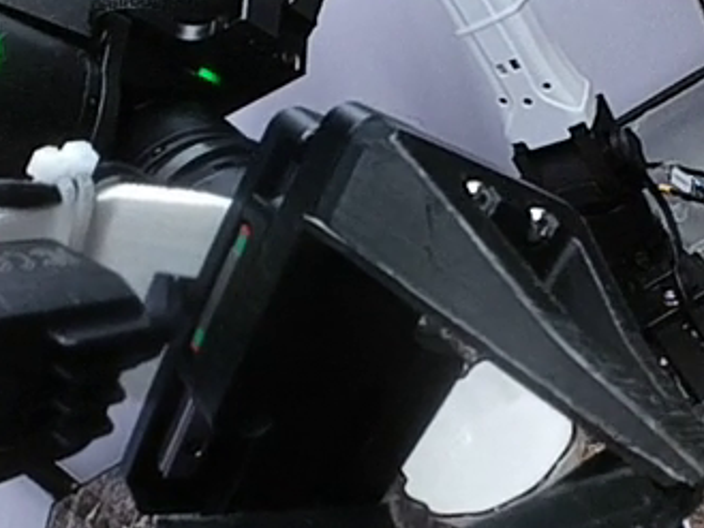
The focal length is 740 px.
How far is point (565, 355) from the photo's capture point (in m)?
0.10

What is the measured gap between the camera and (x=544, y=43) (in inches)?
18.65

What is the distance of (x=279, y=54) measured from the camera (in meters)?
0.22

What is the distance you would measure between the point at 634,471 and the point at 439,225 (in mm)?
49

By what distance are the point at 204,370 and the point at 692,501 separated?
97 millimetres

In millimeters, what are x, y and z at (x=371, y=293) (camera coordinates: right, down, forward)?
(4, 6, 151)

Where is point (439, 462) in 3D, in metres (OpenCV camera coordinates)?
(0.062, 0.139, 0.500)

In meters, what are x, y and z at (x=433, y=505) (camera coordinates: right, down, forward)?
(0.054, 0.159, 0.465)

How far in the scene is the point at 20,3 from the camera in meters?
0.18

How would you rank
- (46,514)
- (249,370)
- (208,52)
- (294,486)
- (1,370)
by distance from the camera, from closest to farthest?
(1,370) < (249,370) < (294,486) < (208,52) < (46,514)

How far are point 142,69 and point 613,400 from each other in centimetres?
17.0

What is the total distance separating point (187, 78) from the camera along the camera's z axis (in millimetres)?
225

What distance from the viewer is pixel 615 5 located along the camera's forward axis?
70.4 centimetres

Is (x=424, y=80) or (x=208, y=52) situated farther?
(x=424, y=80)

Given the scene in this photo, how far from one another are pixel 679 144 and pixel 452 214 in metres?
0.64

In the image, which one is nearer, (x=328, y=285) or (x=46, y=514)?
(x=328, y=285)

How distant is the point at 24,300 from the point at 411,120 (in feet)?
2.23

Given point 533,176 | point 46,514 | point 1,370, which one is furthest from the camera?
point 46,514

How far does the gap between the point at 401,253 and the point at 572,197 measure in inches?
16.98

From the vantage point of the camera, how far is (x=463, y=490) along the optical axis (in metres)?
0.47

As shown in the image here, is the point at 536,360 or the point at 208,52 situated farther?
the point at 208,52

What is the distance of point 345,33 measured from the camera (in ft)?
2.32

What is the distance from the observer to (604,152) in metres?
0.49
